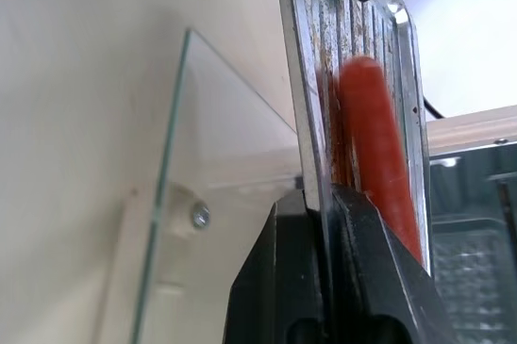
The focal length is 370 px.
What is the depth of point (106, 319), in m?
0.142
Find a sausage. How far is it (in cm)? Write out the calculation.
Location: (375, 139)
Endpoints: (357, 166), (404, 155)
Span in pixels = √((404 − 357)² + (166 − 155)²) = 48 px
Physical span ≈ 1.5 cm
Depth = focal length × physical span / span in pixels = 370 × 1.5 / 48 = 11.6 cm
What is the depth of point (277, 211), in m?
0.074
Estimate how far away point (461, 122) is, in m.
0.235
